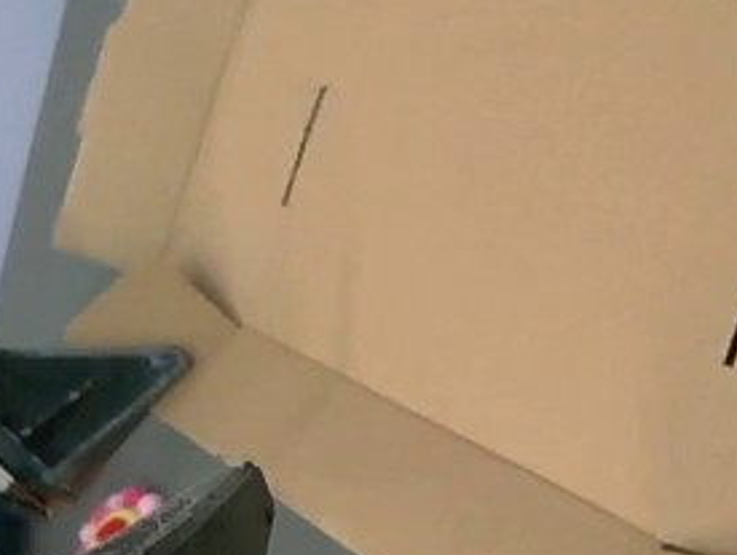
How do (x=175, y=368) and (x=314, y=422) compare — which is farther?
(x=175, y=368)

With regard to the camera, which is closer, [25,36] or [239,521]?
[239,521]

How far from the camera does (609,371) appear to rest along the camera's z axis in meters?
0.356

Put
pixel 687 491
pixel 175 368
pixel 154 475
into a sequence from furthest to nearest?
1. pixel 154 475
2. pixel 175 368
3. pixel 687 491

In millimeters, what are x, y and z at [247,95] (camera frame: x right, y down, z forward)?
(-59, -91, 553)

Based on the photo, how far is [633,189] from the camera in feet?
1.175

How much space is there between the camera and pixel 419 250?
440 mm

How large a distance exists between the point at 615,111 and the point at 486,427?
0.127 meters

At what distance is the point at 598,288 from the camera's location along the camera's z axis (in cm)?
36.4

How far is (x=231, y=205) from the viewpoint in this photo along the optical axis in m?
0.548

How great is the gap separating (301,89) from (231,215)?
0.074 metres

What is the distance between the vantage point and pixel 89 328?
1.721ft

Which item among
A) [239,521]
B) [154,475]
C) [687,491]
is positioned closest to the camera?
[239,521]

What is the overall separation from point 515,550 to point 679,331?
0.093 meters

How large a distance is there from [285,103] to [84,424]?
17.7cm

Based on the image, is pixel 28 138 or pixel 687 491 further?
pixel 28 138

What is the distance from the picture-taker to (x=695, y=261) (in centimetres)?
33.4

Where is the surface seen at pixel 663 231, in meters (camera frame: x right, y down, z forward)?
(0.099, -0.016, 0.345)

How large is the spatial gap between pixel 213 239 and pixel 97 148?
70 millimetres

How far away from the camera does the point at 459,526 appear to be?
0.368m

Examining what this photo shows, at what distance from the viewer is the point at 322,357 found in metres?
0.478

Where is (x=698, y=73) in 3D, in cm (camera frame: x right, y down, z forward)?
(11.0, -6.8, 34.3)

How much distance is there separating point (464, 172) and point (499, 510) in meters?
0.137
